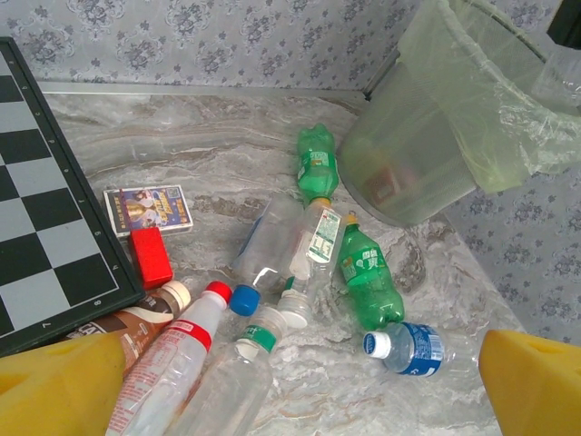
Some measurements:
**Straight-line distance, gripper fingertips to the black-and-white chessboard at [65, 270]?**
305 mm.

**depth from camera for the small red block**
376 mm.

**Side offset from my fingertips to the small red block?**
161 mm to the left.

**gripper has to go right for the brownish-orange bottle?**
No.

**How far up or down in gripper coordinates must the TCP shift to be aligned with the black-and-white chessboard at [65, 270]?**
106 mm down.

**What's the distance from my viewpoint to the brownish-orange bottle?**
317 mm.

